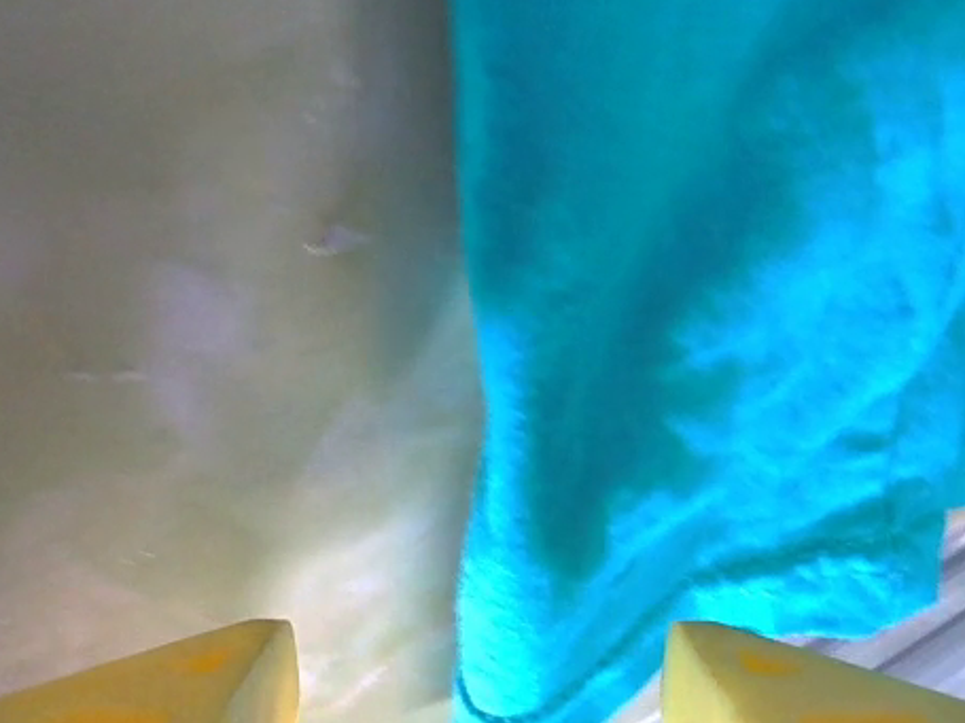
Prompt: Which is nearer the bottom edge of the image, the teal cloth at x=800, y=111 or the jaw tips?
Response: the jaw tips

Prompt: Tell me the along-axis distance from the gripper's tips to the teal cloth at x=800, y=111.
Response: 2.4 cm

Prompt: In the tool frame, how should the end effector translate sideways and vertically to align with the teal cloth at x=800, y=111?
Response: 3.5 cm to the right, then 5.1 cm up

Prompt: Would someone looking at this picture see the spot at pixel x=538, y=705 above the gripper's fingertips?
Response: no

